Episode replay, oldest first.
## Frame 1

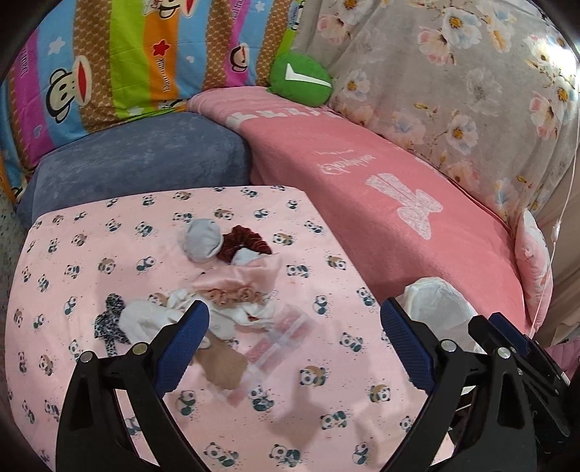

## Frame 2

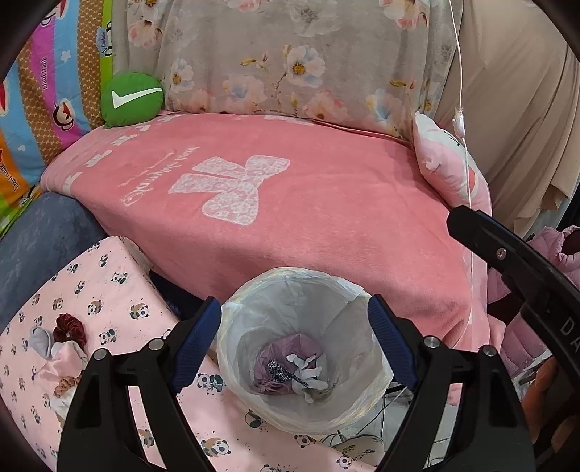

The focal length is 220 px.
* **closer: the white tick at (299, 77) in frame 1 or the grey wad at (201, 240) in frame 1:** The grey wad.
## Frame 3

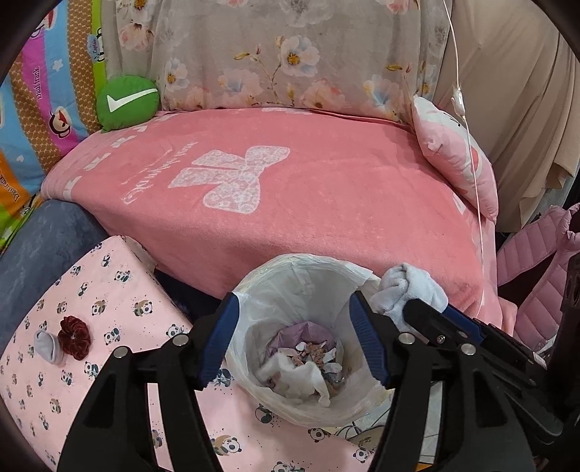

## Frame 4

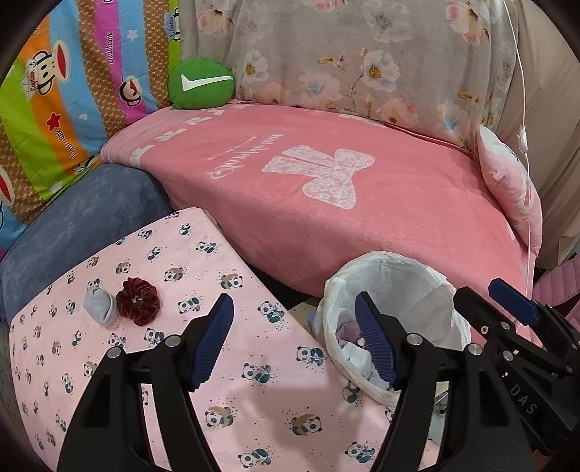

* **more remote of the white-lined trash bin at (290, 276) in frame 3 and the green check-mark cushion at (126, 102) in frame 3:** The green check-mark cushion.
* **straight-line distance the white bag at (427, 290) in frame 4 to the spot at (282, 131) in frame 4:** 60.0 cm.
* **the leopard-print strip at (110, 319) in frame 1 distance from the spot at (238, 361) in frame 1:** 16.7 cm.
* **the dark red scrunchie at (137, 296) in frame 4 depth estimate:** 26.5 cm.
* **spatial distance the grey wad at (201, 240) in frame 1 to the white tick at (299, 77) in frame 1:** 107.0 cm.
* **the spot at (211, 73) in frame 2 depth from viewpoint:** 71.2 cm.
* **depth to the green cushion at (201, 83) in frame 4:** 83.0 cm.
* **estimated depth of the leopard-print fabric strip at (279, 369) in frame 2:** 42.3 cm.
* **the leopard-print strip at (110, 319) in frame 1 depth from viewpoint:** 18.9 cm.
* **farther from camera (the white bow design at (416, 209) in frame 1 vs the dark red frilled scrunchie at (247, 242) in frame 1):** The white bow design.
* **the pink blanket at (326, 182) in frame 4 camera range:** 44.8 cm.
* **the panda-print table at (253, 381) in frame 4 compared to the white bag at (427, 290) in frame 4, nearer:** The panda-print table.
